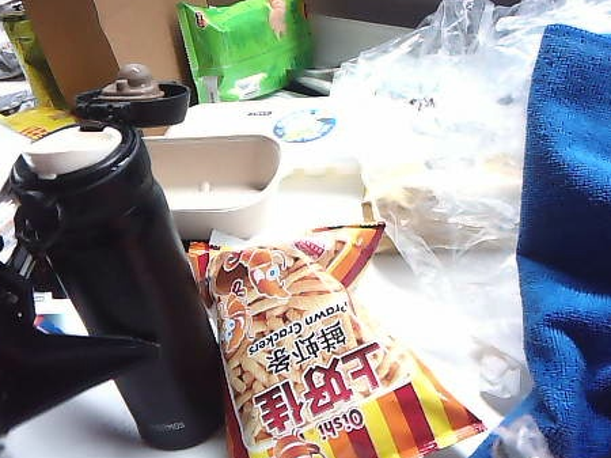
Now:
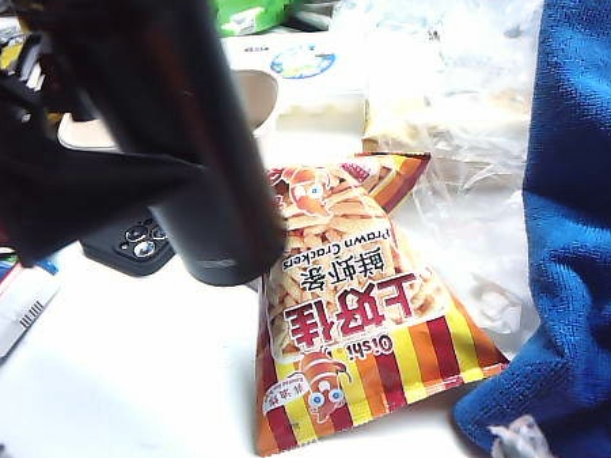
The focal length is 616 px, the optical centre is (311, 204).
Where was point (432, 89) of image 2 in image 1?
[429, 153]
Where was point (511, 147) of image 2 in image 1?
[505, 210]
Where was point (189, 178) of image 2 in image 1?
moved
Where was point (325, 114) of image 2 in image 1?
[325, 176]
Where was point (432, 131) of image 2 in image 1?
[428, 194]
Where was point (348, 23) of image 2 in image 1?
[347, 90]
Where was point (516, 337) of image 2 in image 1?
[515, 401]
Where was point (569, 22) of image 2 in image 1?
[556, 97]
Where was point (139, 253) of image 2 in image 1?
hidden
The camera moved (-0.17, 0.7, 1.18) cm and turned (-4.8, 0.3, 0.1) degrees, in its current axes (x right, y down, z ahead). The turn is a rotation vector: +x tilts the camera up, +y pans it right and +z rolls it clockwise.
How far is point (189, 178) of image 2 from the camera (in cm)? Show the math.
In image 1: it moved, so can't triangulate
Estimated depth ≈ 27.6 cm
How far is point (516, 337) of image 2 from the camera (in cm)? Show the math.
In image 1: (515, 401)
Lens distortion: small
Without the rotation = (515, 401) rotated by (4.8, -0.3, -0.1) degrees = (507, 345)
Disparity in x = 507 − 516 = -9 px, too small to triangulate
Estimated depth ≈ 36.7 cm
